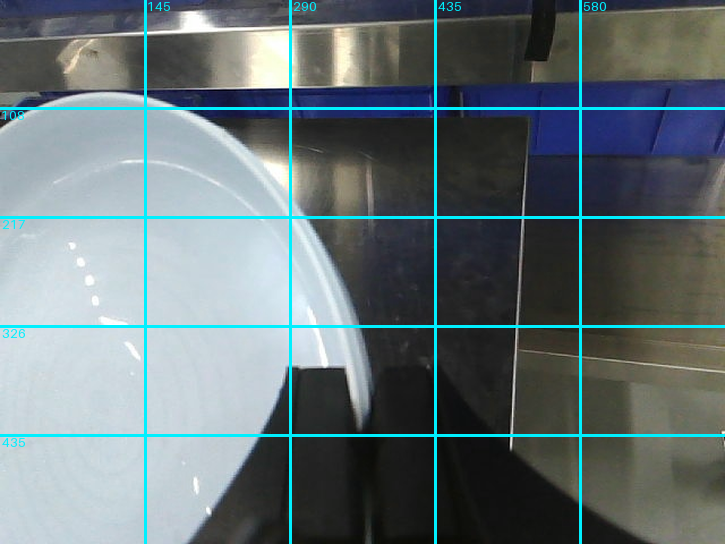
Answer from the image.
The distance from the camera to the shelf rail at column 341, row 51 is 0.482 meters.
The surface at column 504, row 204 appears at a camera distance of 0.452 meters.
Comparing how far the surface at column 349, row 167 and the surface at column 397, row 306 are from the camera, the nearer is the surface at column 397, row 306.
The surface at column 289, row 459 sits 0.086 meters from the camera.
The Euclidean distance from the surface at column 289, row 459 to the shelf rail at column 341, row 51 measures 0.444 meters.
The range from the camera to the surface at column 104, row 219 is 0.173 meters.
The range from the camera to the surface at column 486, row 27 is 0.439 meters.
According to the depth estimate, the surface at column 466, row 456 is 0.083 meters from the camera.
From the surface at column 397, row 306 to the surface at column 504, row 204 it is 0.128 meters.
